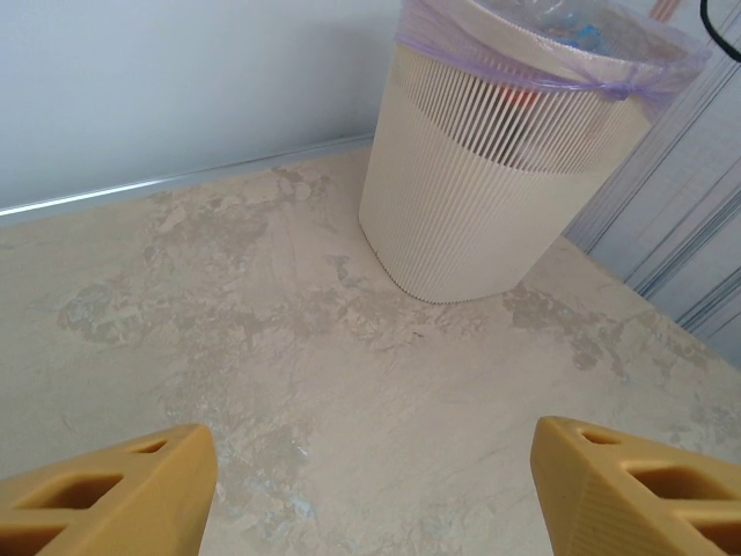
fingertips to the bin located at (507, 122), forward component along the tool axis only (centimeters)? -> ~30.9 centimeters
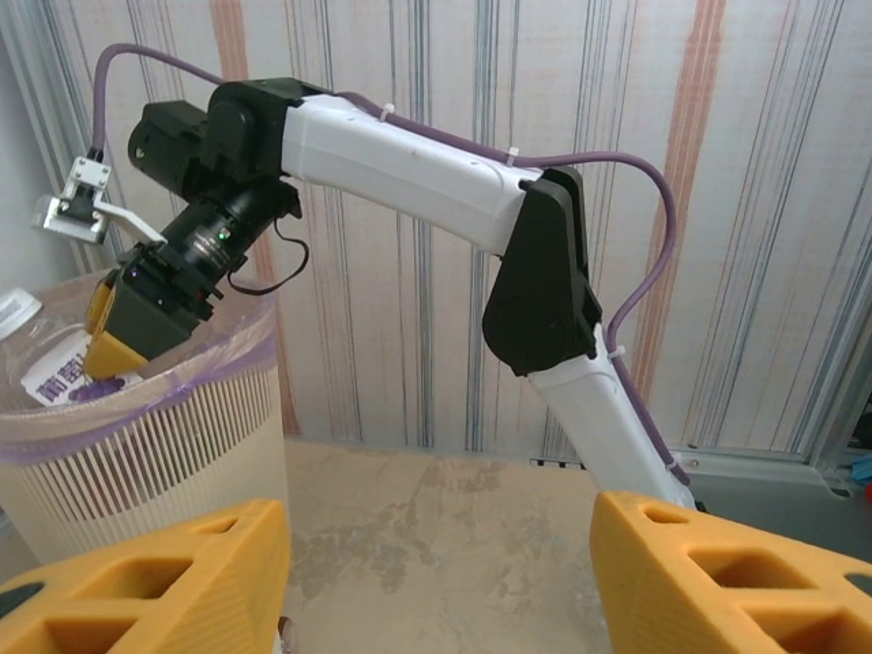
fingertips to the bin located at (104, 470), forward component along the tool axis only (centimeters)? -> ~21.6 centimeters
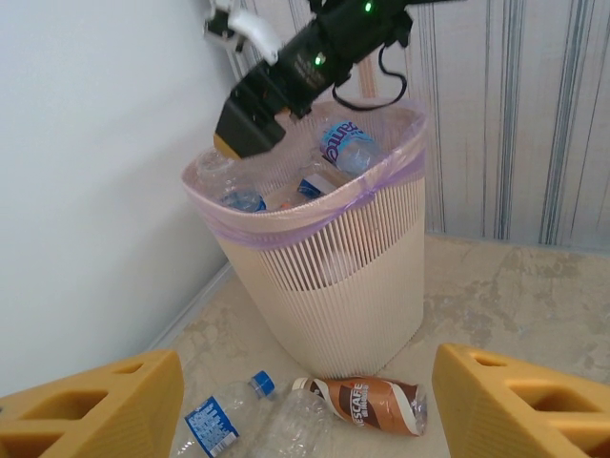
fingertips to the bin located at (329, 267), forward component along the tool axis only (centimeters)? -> ~24.6 centimeters
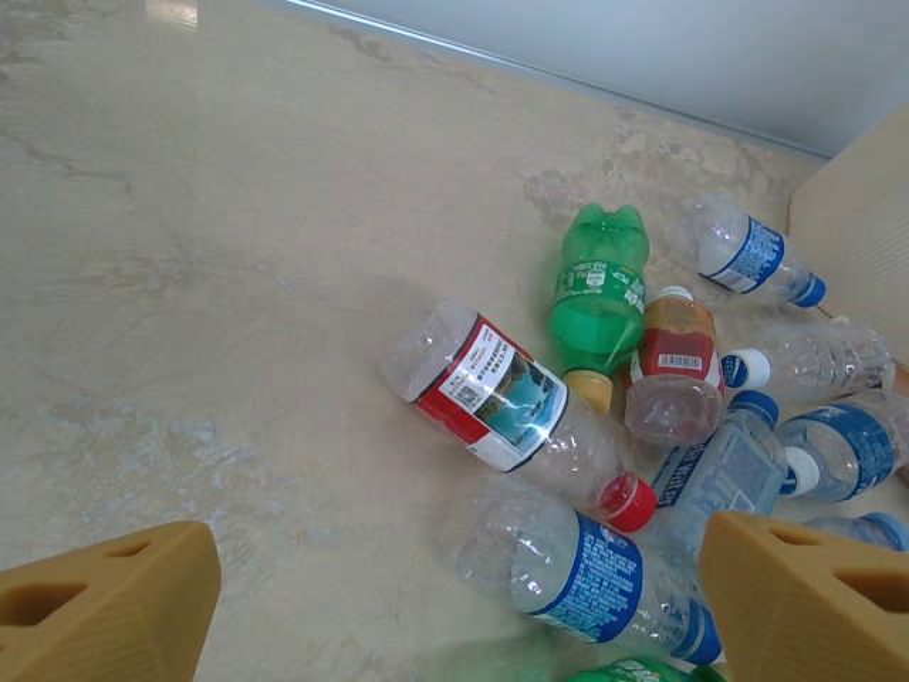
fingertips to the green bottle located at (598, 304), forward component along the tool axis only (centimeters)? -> ~25.4 centimeters
